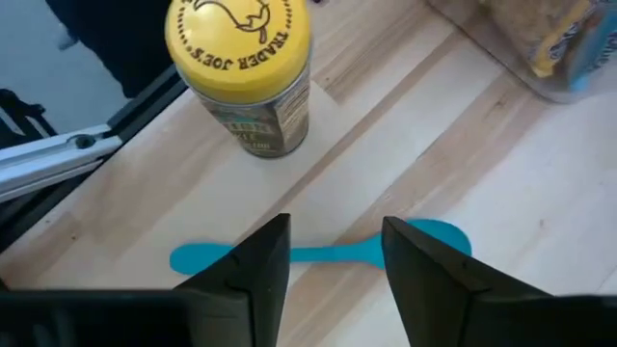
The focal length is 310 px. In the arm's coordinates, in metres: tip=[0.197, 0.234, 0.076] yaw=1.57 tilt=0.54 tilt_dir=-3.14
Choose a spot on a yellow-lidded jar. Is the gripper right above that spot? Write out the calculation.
Yellow-lidded jar: at (238, 40)
Where the gripper would land: (325, 231)
Error right in the picture ≈ -0.033 m
Error up in the picture ≈ 0.059 m
Picture right, in the arm's axes = (cos(yaw), sin(yaw)) = (cos(1.57), sin(1.57)) = (0.001, 1.000)
Picture up, in the arm's axes = (-sin(yaw), cos(yaw)) = (-1.000, 0.001)
Move = error right × picture right + error up × picture up = -0.033 × (0.001, 1.000) + 0.059 × (-1.000, 0.001) = (-0.059, -0.033) m
Target = tip + move = (0.197, 0.234) + (-0.059, -0.033) = (0.138, 0.201) m
Length of the move = √((-0.059)² + (-0.033)²) = 0.068 m
Lined up (within 0.02 m)? 0.068 ≥ 0.02, so no
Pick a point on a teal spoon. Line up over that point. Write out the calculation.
Teal spoon: at (194, 256)
Where the gripper would land: (325, 231)
Error right in the picture ≈ -0.081 m
Error up in the picture ≈ -0.016 m
Picture right, in the arm's axes = (cos(yaw), sin(yaw)) = (cos(1.57), sin(1.57)) = (0.001, 1.000)
Picture up, in the arm's axes = (-sin(yaw), cos(yaw)) = (-1.000, 0.001)
Move = error right × picture right + error up × picture up = -0.081 × (0.001, 1.000) + (-0.016) × (-1.000, 0.001) = (0.016, -0.081) m
Target = tip + move = (0.197, 0.234) + (0.016, -0.081) = (0.213, 0.153) m
Length of the move = √(0.016² + (-0.081)²) = 0.083 m
Lined up to begin with (within 0.02 m)? 0.083 ≥ 0.02, so no
